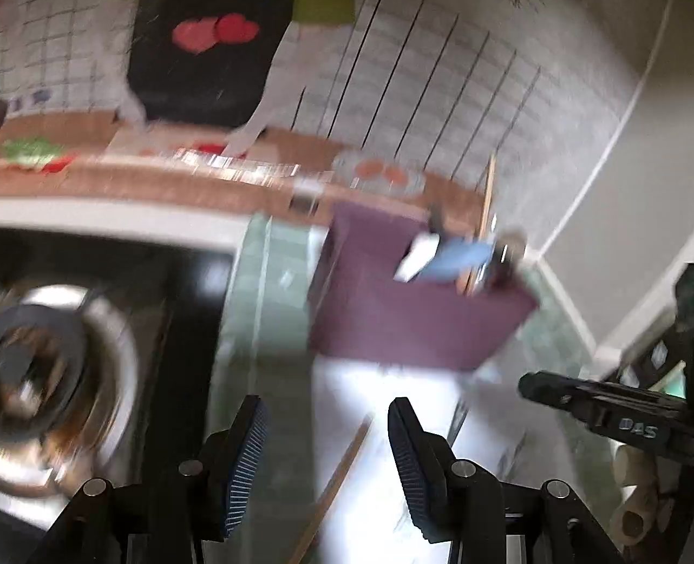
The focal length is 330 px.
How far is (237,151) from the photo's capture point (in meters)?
0.345

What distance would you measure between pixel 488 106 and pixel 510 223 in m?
0.188

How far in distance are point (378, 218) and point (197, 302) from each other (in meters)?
0.171

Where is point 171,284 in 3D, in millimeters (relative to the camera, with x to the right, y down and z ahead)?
(-158, -1, 271)

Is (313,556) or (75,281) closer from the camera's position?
(313,556)

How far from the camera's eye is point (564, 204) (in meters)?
0.436

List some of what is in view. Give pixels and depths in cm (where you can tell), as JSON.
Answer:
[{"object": "round steel gas burner", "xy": [31, 379]}, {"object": "thin brown wooden chopstick", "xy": [326, 502], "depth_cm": 18.8}, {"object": "purple box-shaped utensil holder", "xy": [410, 319], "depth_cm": 24.7}]

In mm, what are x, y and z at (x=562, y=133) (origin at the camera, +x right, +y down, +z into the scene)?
(295, -210, 355)

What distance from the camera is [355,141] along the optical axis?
35.6 centimetres

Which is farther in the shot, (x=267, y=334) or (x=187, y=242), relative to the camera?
(x=187, y=242)

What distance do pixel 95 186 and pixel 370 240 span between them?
1.122 ft

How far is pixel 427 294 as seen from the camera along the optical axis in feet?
0.757

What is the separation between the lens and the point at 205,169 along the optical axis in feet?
1.137

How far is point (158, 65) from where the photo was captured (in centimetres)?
25.5

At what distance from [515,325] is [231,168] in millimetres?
339

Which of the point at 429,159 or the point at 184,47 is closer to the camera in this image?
the point at 184,47

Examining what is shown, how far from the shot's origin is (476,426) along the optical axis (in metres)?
0.277

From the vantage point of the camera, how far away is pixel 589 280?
39.6 cm
